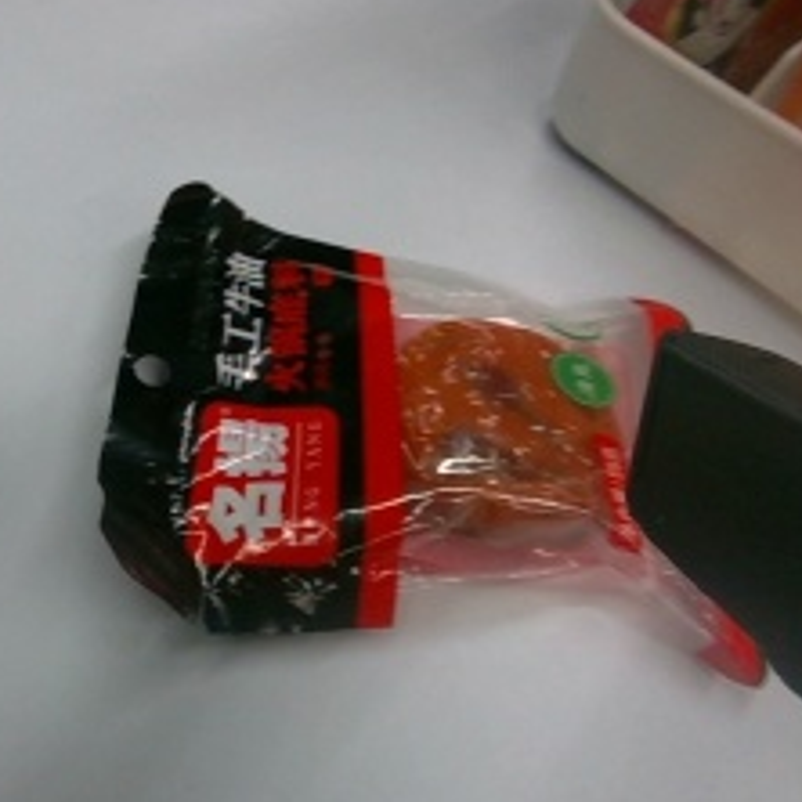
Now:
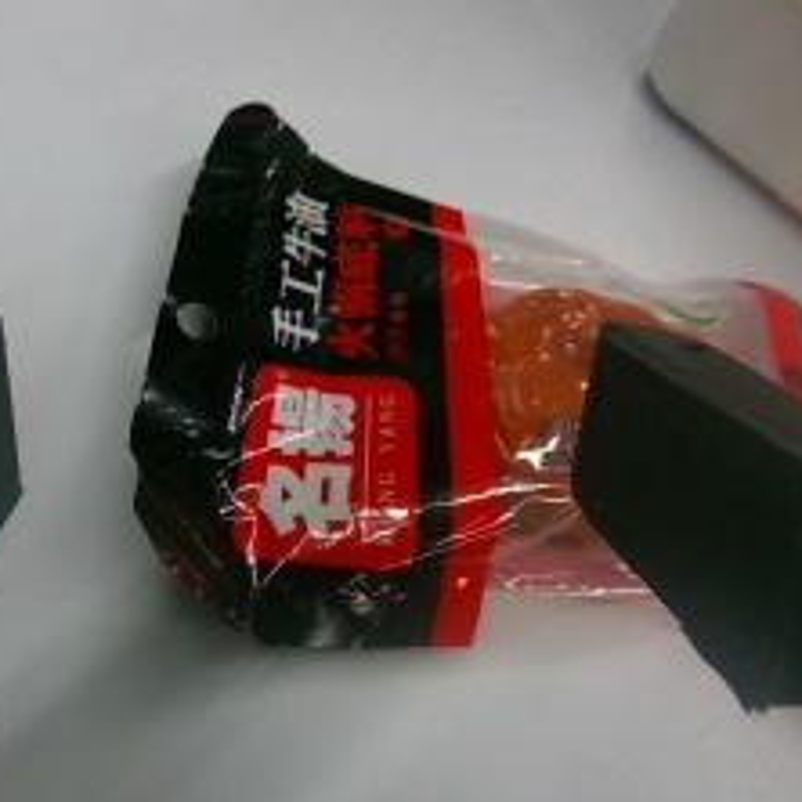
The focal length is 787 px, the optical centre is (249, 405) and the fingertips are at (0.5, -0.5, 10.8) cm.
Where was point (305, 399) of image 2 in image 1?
[245, 429]
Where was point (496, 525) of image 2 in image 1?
[403, 524]
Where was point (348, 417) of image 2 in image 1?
[282, 442]
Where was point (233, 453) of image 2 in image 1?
[185, 479]
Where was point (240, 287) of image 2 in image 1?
[188, 339]
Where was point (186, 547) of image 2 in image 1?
[147, 558]
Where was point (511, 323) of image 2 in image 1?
[419, 353]
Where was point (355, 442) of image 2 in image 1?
[287, 462]
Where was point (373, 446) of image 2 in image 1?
[302, 465]
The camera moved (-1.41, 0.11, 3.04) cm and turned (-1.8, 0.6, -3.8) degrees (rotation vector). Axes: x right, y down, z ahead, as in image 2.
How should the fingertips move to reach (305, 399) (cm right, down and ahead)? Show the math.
In image 1: (245, 429)
Lens distortion: small
Corrected for the turn = (245, 429) rotated by (1.8, -0.6, 3.8) degrees = (236, 404)
Disparity in x = 236 - 305 = -69 px
Pixels from centre = 236 - 249 = -13 px
Depth = (focal length * move right - pixels from centre * move ahead) / disparity = (787 * (-1.41) - (-13) * 3.04) / (-69) = (-1109.67 - (-39.52)) / (-69) = -1070.15 / (-69) = 15.5 cm
Right of the camera = (x - centre x) * depth / focal length = (305 - 249) * 15.5 / 787 = 1.1 cm
Down from the camera = (y - centre y) * depth / focal length = (399 - 405) * 15.5 / 787 = -0.1 cm
From the fingertips = (right, down, depth) - fingertips = (1.1, -0.1, 15.5) - (0.5, -0.5, 10.8) = (0.6, 0.4, 4.7) cm
If I closed now, would that point be between the fingertips? no
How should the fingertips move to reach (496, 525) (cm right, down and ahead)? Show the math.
In image 1: (403, 524)
Lens distortion: small
Corrected for the turn = (403, 524) rotated by (1.8, -0.6, 3.8) degrees = (386, 508)
Disparity in x = 386 - 496 = -110 px
Pixels from centre = 386 - 249 = 137 px
Depth = (focal length * move right - pixels from centre * move ahead) / disparity = (787 * (-1.41) - 137 * 3.04) / (-110) = (-1109.67 - 416.48) / (-110) = -1526.15 / (-110) = 13.9 cm
Right of the camera = (x - centre x) * depth / focal length = (496 - 249) * 13.9 / 787 = 4.4 cm
Down from the camera = (y - centre y) * depth / focal length = (525 - 405) * 13.9 / 787 = 2.1 cm
From the fingertips = (right, down, depth) - fingertips = (4.4, 2.1, 13.9) - (0.5, -0.5, 10.8) = (3.9, 2.6, 3.1) cm
If I closed now, would that point be between the fingertips? no
